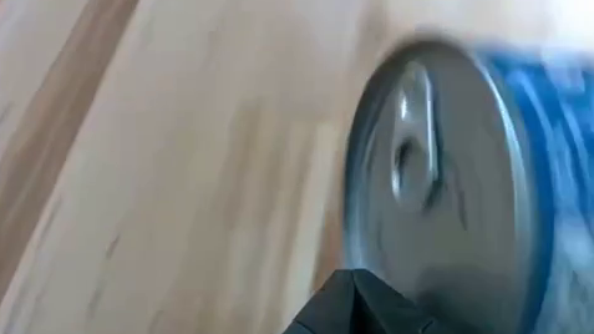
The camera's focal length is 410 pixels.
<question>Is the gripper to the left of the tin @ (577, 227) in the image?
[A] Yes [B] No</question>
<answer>[A] Yes</answer>
